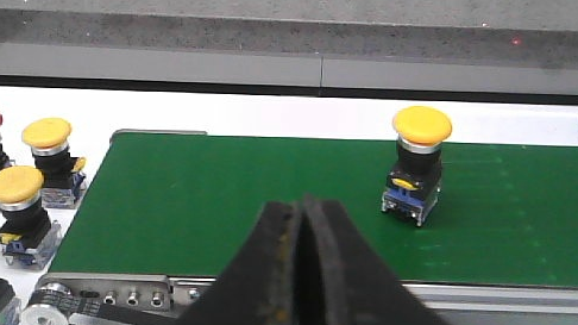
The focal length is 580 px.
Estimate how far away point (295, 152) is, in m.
0.47
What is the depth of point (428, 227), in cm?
39.9
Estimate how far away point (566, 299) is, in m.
0.36
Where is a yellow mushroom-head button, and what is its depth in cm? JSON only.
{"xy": [46, 132], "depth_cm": 47.7}
